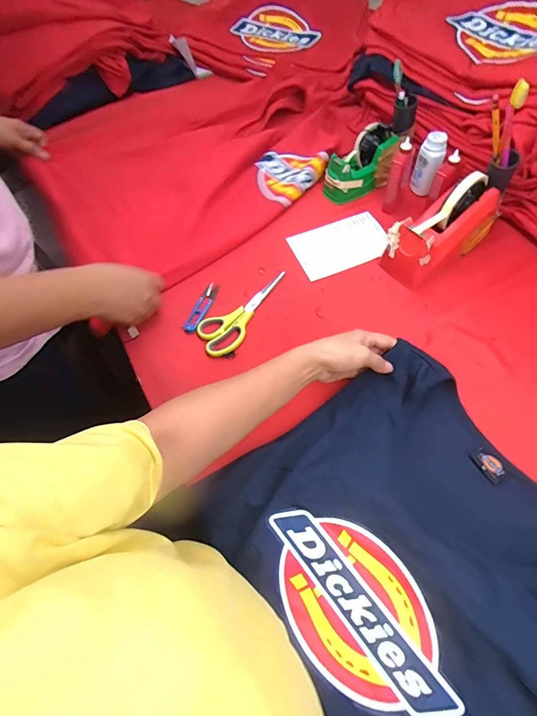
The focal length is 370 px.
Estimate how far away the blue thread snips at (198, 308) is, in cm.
60.1
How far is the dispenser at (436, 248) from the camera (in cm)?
58.2
